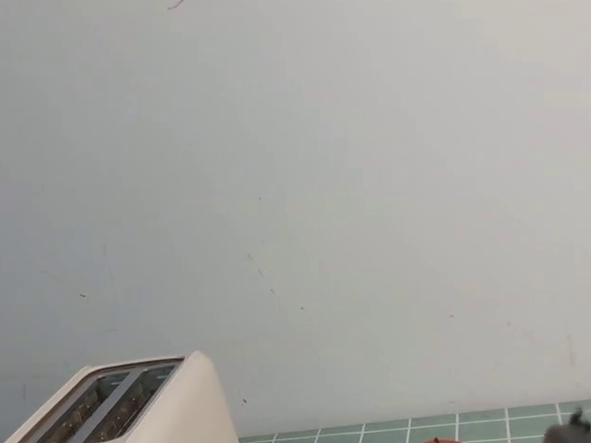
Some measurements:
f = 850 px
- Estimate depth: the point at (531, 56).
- The depth is 71.0 cm.
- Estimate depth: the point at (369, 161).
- The depth is 75.3 cm.
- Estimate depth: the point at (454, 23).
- The depth is 70.9 cm.
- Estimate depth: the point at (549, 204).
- The depth is 74.5 cm.
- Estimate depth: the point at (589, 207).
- The depth is 74.1 cm.
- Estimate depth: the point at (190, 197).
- The depth is 78.4 cm.
